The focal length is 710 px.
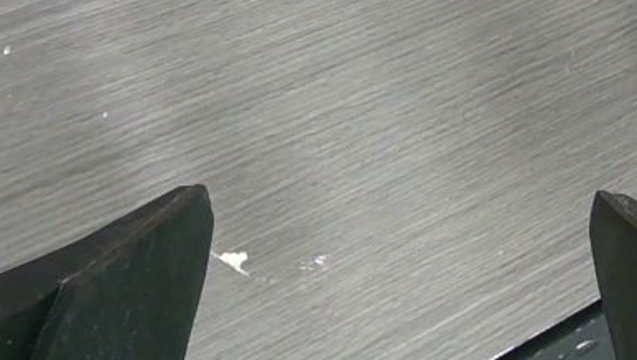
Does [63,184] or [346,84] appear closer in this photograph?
[63,184]

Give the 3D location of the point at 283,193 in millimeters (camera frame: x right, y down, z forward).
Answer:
(-14, 5, 329)

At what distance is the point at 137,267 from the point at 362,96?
23.2 centimetres

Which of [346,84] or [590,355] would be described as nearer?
[346,84]

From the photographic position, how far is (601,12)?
0.360 m

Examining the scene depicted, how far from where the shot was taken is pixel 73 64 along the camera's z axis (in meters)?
0.309

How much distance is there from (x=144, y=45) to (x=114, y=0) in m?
0.022

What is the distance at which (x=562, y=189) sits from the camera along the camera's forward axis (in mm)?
359

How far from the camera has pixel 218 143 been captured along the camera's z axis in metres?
0.322

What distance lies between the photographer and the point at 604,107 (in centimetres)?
36.3

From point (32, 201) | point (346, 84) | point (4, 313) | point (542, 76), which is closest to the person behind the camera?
point (4, 313)

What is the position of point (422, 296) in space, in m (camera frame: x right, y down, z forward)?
(0.051, 0.056, 0.345)

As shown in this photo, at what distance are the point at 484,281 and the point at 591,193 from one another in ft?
0.248

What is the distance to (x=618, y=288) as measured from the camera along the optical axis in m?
0.124

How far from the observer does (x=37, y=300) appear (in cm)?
9.0

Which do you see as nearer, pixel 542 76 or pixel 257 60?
pixel 257 60

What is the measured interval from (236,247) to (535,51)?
17.8 centimetres

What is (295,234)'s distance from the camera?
0.331m

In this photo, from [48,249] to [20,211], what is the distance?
19 mm

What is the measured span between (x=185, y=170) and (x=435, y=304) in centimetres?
13.4

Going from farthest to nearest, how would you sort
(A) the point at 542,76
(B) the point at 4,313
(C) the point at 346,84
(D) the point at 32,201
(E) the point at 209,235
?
(A) the point at 542,76, (C) the point at 346,84, (D) the point at 32,201, (E) the point at 209,235, (B) the point at 4,313

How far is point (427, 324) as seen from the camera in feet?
1.135

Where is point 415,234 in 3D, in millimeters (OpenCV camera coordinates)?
(48, 26, 343)
